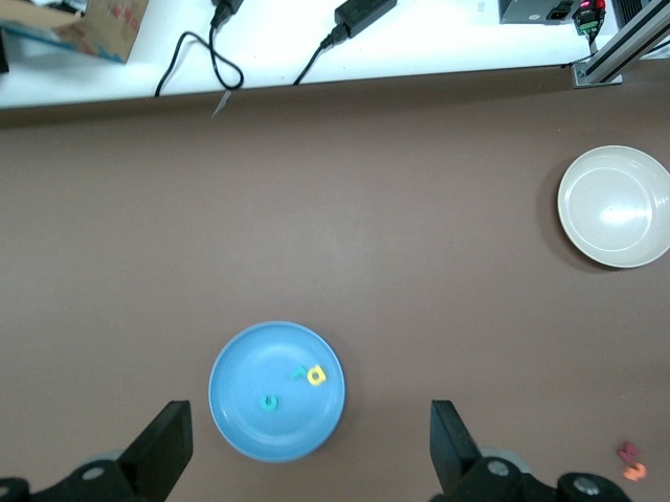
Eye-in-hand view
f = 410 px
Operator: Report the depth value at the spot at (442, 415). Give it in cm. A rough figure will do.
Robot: 14
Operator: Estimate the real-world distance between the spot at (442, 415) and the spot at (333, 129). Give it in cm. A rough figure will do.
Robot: 59
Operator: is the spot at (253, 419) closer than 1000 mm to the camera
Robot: Yes
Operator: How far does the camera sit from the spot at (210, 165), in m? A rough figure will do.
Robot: 0.65
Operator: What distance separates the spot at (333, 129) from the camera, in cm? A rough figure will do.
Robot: 67
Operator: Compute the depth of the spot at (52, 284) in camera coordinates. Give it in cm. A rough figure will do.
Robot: 63
